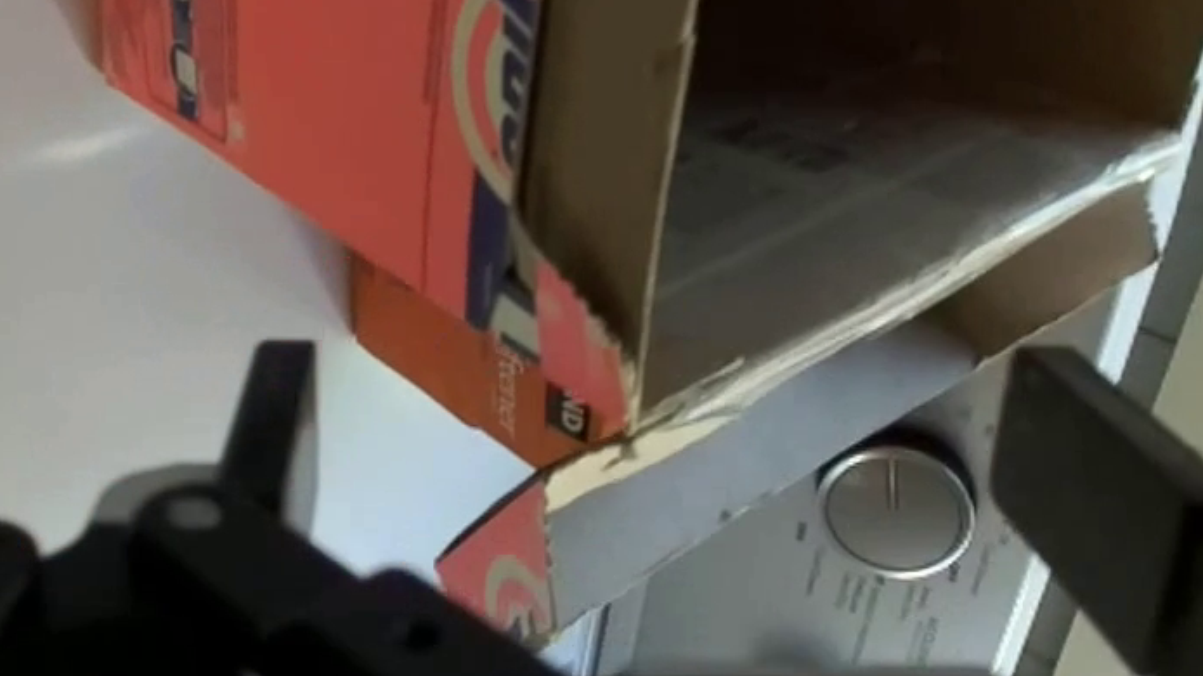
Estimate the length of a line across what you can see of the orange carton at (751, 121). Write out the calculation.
Real size ≈ 26.4 cm
Edge pixels: (180, 128), (1182, 116)
Apparent size = sqrt((1182 - 180)^2 + (128 - 116)^2) = 1002 px
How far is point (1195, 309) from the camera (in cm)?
66.2
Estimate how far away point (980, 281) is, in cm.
40.4
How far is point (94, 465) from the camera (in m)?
0.434
